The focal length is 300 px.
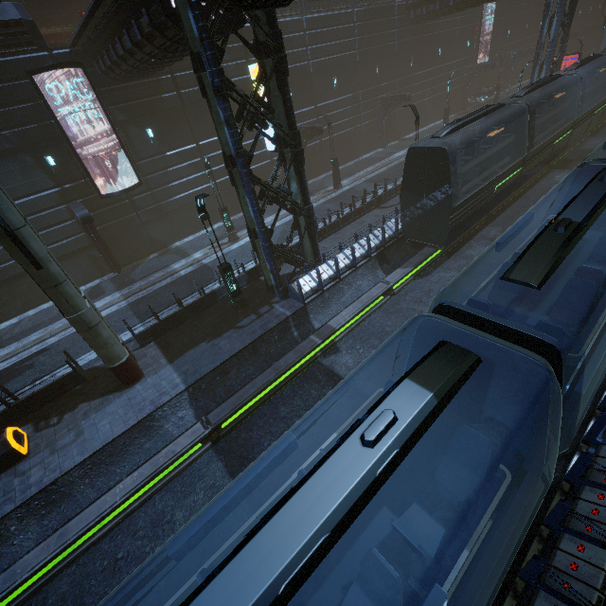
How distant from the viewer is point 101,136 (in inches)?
735

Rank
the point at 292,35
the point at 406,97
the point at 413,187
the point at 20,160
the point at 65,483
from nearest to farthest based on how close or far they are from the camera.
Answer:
the point at 65,483, the point at 413,187, the point at 20,160, the point at 292,35, the point at 406,97

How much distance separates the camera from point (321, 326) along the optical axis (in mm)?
13188

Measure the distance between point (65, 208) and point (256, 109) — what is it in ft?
49.9

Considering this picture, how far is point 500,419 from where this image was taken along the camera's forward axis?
521 centimetres

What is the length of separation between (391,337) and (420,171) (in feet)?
25.8

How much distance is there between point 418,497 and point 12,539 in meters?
11.8

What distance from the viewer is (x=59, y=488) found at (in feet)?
31.2

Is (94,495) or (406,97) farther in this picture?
(406,97)

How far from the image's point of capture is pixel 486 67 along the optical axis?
37.8m

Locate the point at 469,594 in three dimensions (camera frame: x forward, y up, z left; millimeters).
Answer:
(4328, -4159, -2374)

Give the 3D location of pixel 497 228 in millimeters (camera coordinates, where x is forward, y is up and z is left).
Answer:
(18031, 4423, -11579)

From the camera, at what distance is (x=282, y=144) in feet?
41.4

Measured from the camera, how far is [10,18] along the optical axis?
49.5ft

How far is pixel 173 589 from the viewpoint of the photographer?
760cm

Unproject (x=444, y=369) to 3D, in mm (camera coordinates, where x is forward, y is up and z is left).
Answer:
(3879, -855, -1812)

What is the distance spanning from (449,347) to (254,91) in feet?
38.4

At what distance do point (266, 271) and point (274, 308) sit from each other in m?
1.79

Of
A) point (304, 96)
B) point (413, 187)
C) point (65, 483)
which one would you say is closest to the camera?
point (65, 483)

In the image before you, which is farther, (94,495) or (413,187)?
(413,187)

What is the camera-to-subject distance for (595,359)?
6.79m

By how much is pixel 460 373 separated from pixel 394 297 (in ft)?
37.3

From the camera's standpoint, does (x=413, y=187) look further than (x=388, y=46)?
No
